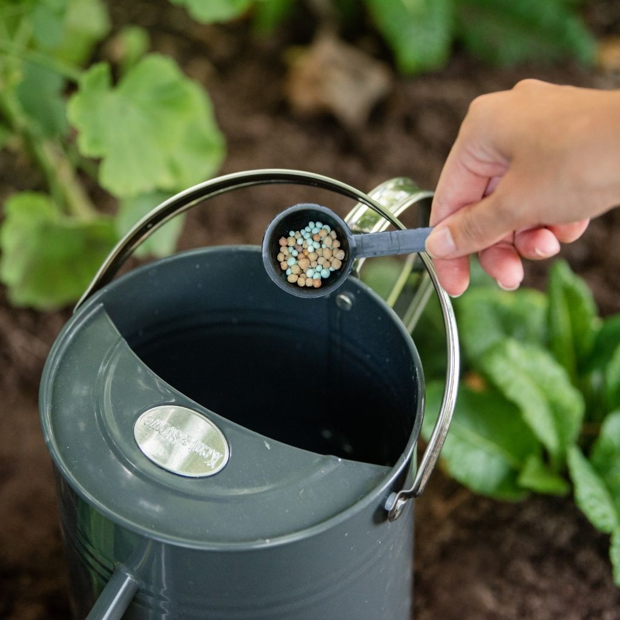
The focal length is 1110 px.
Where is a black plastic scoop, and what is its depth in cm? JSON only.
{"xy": [345, 240], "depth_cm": 54.8}
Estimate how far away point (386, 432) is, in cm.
63.5
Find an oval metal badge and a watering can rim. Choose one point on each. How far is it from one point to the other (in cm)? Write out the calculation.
Oval metal badge: at (181, 441), depth ≈ 53.1 cm
Watering can rim: at (184, 542), depth ≈ 48.9 cm
Offset across the image ≈ 4.0 cm
Depth offset = 53.1 − 48.9 = 4.2 cm
Straight-line distance = √(offset across the image² + depth offset²) = √(4.0² + 4.2²) = 5.8 cm
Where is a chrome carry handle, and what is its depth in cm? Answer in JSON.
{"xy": [337, 187], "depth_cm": 57.1}
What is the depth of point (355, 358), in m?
0.630
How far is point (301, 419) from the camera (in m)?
0.697
